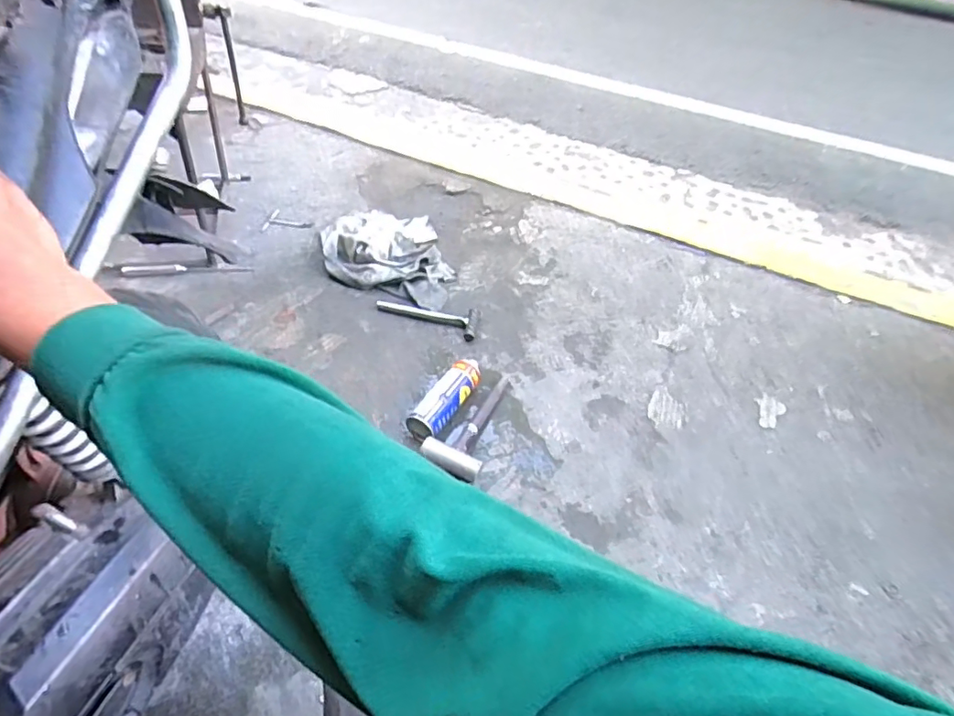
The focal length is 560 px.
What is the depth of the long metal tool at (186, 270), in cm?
140.4
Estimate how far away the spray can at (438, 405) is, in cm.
116.3
